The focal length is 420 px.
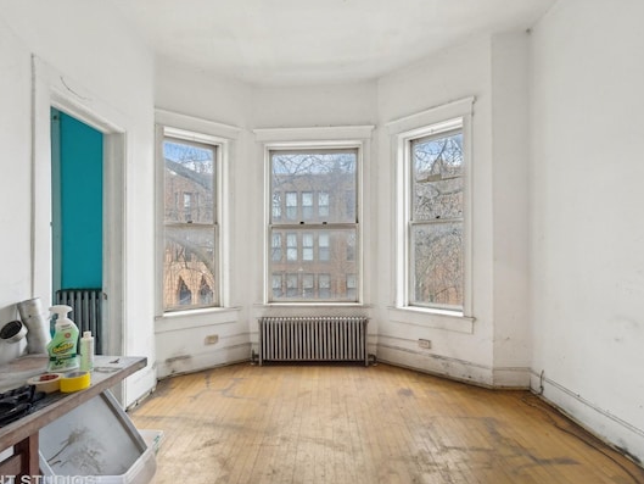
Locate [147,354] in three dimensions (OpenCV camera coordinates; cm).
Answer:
(-156, 100, 371)

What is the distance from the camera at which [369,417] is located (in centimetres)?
318

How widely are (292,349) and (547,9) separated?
153 inches

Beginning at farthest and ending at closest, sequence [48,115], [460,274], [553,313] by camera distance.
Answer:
[460,274] > [553,313] > [48,115]

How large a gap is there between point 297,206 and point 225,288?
1.22m

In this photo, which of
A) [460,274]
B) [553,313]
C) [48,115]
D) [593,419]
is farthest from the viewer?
[460,274]

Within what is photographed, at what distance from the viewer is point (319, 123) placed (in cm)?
475

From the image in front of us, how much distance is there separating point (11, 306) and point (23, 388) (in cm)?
72

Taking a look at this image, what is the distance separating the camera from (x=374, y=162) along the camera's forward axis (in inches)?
186

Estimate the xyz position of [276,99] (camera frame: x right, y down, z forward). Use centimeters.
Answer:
(-51, -161, 478)

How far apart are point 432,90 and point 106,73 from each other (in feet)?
9.69

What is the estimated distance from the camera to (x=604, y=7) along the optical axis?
2854mm

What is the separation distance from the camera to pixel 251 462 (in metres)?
2.48

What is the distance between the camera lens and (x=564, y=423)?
3.06m

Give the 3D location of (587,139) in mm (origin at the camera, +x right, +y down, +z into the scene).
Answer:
(1858, -716, 3016)

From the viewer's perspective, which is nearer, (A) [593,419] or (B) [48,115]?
(B) [48,115]

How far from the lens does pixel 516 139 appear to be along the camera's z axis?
12.4 feet

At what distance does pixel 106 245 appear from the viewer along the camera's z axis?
10.8 ft

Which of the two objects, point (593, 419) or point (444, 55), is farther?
point (444, 55)

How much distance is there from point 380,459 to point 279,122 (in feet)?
11.7

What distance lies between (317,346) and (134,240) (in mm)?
2205

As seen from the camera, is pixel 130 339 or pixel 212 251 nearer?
pixel 130 339

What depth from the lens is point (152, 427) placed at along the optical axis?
300cm
